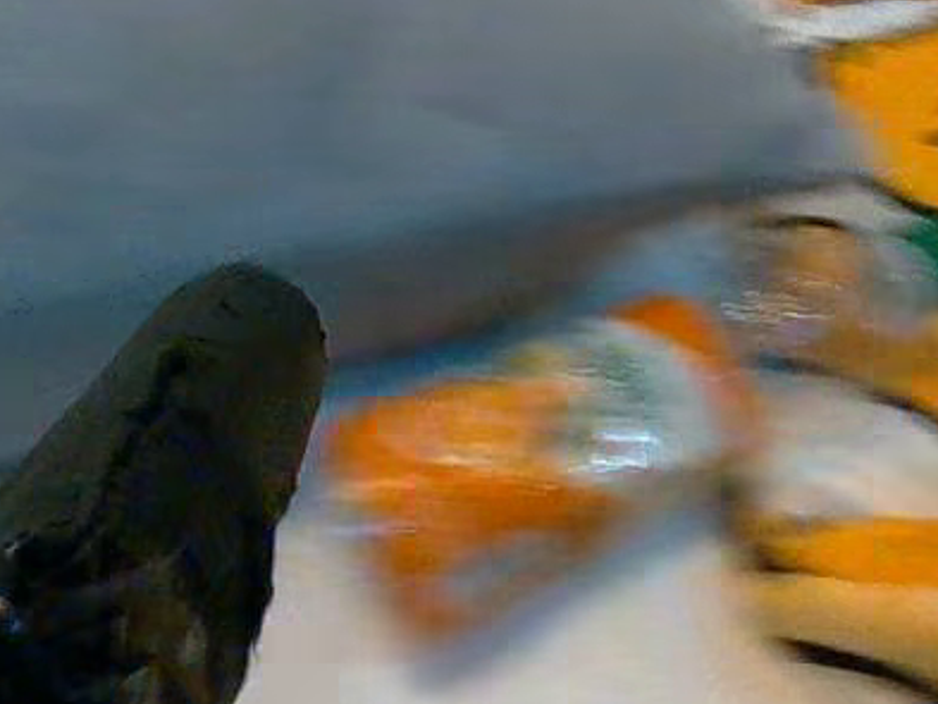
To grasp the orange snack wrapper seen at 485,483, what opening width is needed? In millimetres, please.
Looks like 46 millimetres.
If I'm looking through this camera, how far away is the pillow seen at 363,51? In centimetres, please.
The pillow seen at 363,51 sits about 19.8 centimetres away.
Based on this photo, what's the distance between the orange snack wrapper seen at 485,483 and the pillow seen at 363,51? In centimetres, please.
My estimate is 9.1 centimetres.
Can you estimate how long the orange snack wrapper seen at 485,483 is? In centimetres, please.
Estimated 9.0 centimetres.
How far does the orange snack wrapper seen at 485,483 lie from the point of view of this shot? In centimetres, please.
I'd estimate 19.5 centimetres.
